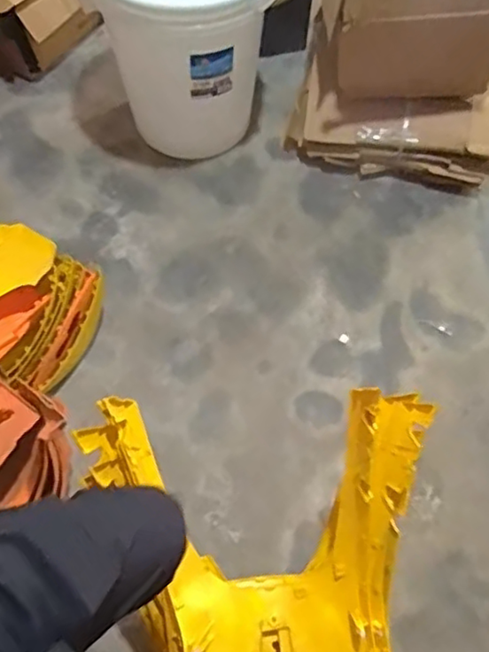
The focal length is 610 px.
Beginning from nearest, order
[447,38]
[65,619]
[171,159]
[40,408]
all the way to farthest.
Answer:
1. [65,619]
2. [40,408]
3. [447,38]
4. [171,159]

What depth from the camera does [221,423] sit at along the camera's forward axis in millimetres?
1402

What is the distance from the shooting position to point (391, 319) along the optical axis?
149.0 centimetres

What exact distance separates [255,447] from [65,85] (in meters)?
1.23

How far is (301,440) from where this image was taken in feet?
4.49

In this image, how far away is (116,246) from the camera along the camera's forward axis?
159.8cm

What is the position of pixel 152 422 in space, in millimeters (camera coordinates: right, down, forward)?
(-207, 218, 1409)

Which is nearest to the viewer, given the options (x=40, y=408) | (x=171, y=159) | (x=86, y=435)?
(x=86, y=435)

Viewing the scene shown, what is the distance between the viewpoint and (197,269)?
1.57 meters

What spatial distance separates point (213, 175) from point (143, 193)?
0.666 ft

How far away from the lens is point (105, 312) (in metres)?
1.47

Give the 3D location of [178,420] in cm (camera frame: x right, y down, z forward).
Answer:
(-14.8, 21.4, 140.8)

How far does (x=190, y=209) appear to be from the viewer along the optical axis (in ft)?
5.31

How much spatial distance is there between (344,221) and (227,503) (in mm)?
787

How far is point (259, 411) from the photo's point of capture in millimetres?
1403

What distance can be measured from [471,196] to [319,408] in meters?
0.75

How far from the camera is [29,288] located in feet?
4.22

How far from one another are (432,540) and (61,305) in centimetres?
92.3

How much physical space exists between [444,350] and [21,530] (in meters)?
1.14

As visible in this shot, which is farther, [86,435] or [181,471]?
[181,471]

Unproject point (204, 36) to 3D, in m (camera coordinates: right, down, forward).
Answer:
(-0.089, -0.641, 1.337)

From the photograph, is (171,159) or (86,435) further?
(171,159)

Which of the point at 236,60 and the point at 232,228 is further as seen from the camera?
the point at 232,228
